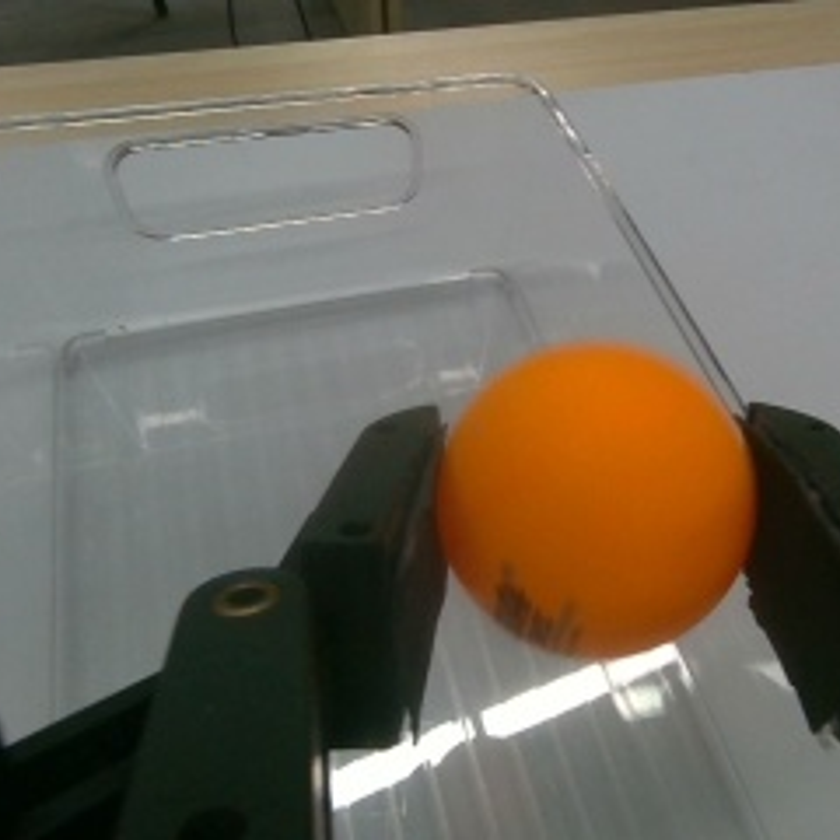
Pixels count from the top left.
depth of the orange ball: 7.8 centimetres
width (the orange ball): 3.5 centimetres
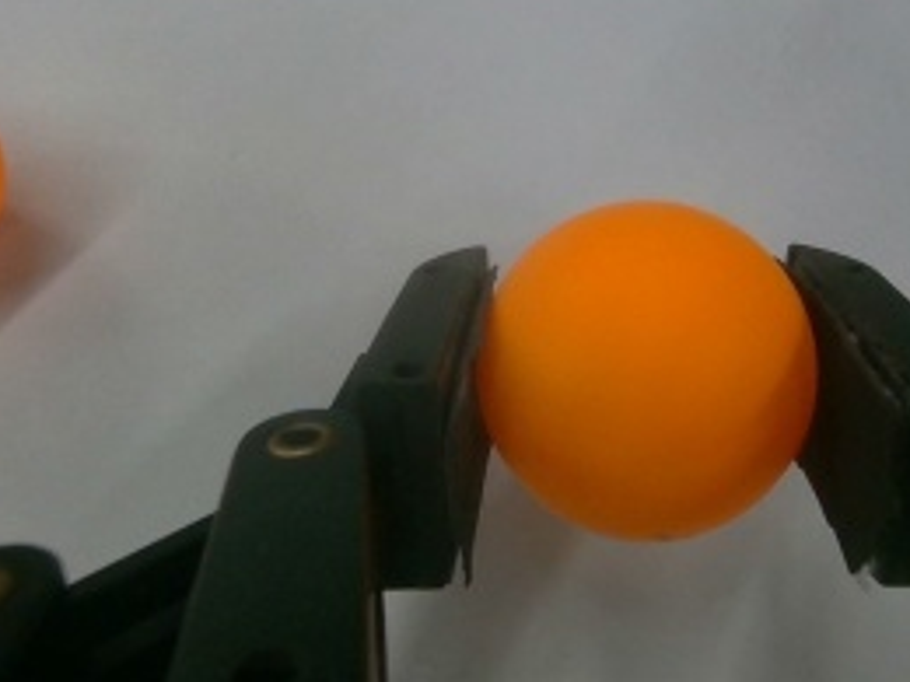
depth of the orange ball at (649,351): 6.7 centimetres
